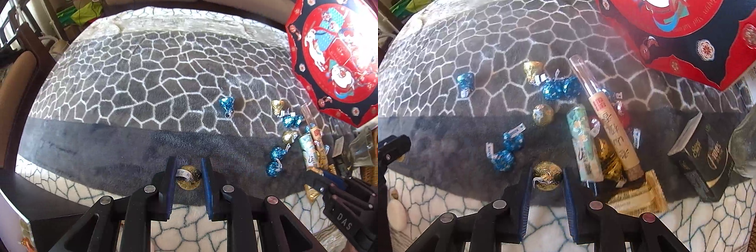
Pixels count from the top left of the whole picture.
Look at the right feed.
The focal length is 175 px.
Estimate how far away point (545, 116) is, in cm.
16.5
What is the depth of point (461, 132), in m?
0.19
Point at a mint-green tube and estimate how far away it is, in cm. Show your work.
Position in the image: (584, 142)
Edges: (575, 106), (593, 183)
Span in pixels = sqrt((593 - 575)^2 + (183 - 106)^2) = 79 px
Physical span: about 6.7 cm
Distance = focal length * physical span / span in pixels = 175 * 6.7 / 79 = 14.8 cm
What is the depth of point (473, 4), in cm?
28.0
